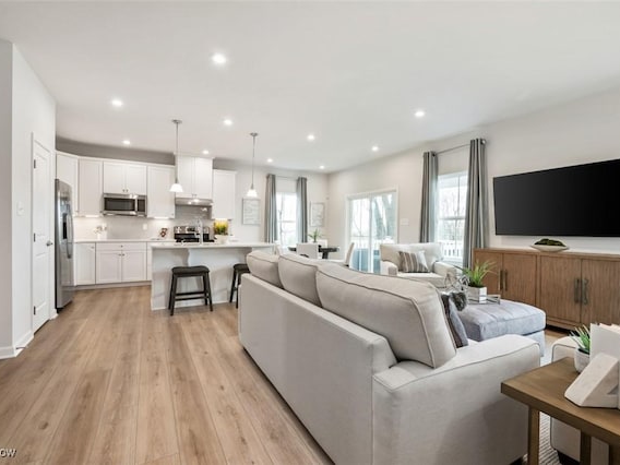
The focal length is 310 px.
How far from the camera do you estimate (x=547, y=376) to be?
1265 mm

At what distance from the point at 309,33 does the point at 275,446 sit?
2845 millimetres

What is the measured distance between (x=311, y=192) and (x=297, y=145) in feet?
8.48

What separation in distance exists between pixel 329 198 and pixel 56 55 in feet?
21.1

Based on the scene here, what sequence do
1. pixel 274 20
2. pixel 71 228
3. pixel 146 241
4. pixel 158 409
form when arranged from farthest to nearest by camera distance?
pixel 146 241, pixel 71 228, pixel 274 20, pixel 158 409

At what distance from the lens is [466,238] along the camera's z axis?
4.78 metres

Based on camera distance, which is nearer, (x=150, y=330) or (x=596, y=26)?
(x=596, y=26)

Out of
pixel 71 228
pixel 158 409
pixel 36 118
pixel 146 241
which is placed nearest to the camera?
pixel 158 409

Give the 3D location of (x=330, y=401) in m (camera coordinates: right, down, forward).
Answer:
(0.09, 0.79, 1.46)

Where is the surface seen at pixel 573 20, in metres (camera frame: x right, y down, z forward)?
(1.94, -1.57, 2.33)

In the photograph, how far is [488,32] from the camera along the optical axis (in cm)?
247

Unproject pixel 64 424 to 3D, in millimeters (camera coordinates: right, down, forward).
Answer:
(-1412, 1103, 1768)

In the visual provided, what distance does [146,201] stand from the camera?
20.0 feet

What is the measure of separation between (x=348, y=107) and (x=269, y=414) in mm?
3517

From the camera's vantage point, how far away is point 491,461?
1343 millimetres

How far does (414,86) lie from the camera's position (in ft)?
11.2

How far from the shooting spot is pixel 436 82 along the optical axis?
3318mm

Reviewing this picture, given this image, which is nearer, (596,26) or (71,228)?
(596,26)

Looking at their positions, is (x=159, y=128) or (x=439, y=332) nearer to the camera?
(x=439, y=332)

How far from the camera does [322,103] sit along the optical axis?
12.7 ft

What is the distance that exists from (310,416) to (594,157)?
4.18 metres

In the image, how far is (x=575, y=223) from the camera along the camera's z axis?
12.1 ft

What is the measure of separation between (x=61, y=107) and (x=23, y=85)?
1237 millimetres
